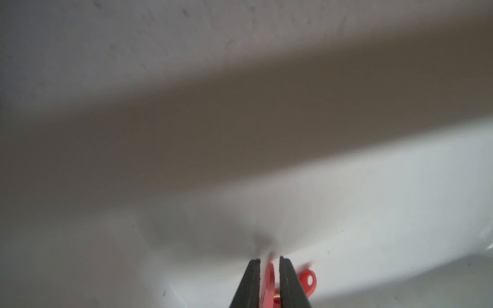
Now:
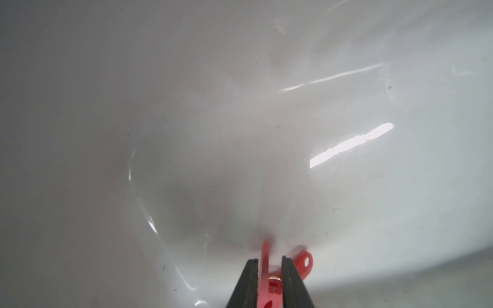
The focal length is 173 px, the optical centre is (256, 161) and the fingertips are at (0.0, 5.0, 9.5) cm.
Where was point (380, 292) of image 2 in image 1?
[375, 299]
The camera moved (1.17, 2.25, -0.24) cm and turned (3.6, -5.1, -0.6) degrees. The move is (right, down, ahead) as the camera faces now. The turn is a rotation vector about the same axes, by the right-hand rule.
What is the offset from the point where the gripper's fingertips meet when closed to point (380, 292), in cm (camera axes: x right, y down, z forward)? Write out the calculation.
Same point in image 1: (375, 299)
Lens distortion: small
Without the rotation = (375, 299) rotated by (-3.6, 5.1, 0.6) degrees = (405, 330)
Parallax in y = 330 − 292 = 38 px
Pixels from centre = 330 − 161 = 169 px
Depth = (focal length × move down − pixels from centre × move ahead) ÷ parallax = (173 × 2.25 − 169 × (-0.24)) ÷ 38 = (389.25 − (-40.56)) ÷ 38 = 429.81 ÷ 38 = 11.3 cm
Right of the camera ≈ 8.1 cm
Down from the camera ≈ 8.0 cm
Offset = (right, down, depth) − fingertips = (8.1, 8.0, 11.3) − (0.0, 5.0, 9.5) = (8.1, 3.0, 1.8) cm
Between the fingers? no
